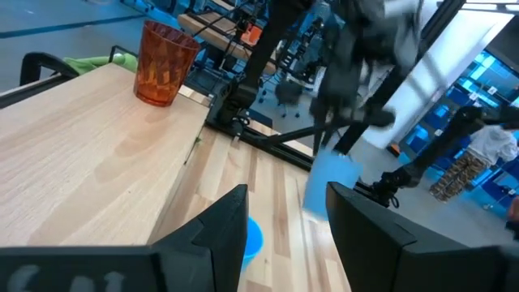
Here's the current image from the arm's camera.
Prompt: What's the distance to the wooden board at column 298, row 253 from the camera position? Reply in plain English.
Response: The distance from the camera to the wooden board at column 298, row 253 is 55.2 cm.

